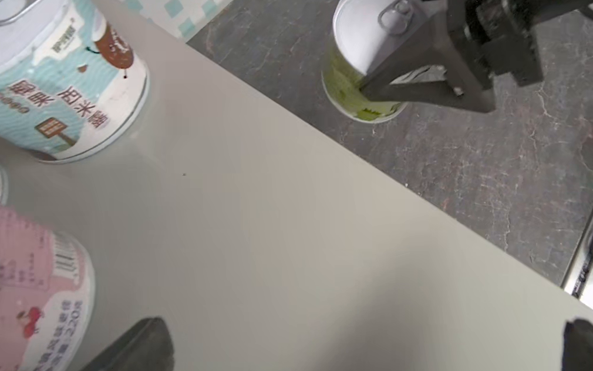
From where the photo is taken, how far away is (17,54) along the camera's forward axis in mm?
177

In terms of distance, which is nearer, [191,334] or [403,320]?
[403,320]

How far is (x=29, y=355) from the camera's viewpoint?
0.551 ft

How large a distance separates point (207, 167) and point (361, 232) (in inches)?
3.29

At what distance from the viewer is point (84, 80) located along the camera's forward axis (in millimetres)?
198

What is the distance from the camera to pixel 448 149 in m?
0.54

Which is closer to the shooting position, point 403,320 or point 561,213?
point 403,320

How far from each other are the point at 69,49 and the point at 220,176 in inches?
3.31

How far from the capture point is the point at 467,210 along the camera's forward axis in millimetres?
505

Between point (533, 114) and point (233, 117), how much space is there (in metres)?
0.50

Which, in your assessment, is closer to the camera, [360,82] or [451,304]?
[451,304]

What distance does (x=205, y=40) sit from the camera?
2.431 ft

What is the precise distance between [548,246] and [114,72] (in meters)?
0.49

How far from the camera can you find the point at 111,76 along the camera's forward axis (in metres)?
0.21

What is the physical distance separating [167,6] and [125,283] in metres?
0.66

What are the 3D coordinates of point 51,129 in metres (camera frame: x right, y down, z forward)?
(-0.114, -0.028, 0.208)

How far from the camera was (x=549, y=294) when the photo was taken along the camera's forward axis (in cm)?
14.6

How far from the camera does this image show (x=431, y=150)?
54.9 centimetres

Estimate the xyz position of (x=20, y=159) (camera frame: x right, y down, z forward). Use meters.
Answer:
(-0.144, -0.016, 0.237)

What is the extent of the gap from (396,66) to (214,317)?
148mm

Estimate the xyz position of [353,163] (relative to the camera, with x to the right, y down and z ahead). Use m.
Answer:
(0.028, -0.011, 0.187)

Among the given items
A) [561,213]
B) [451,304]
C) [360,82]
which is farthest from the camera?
[561,213]

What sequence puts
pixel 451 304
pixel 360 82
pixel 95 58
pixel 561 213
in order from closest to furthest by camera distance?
pixel 451 304
pixel 95 58
pixel 360 82
pixel 561 213
